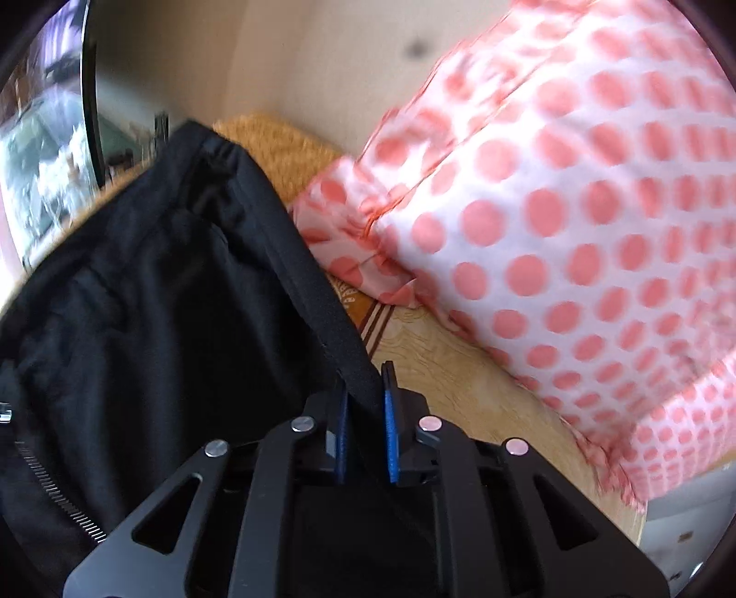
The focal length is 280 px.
Which is the more faraway one, the black pants located at (152, 295) or pixel (446, 288)? -> pixel (446, 288)
What's the distance to pixel (263, 103) from the camera position (millimeters)? -> 281
What depth does the camera see pixel (546, 396) at (millimeters)? -> 214
Pixel (382, 62) is further than pixel (357, 351) by how much (millimeters)? -> 98
distance camera pixel (435, 376)
Measure in millimeters. -> 209
Need depth of pixel (482, 298) from the camera. Measure in millimeters. -> 184
Pixel (263, 103) from the black pants located at (152, 295), distance (millimeters)? -> 298
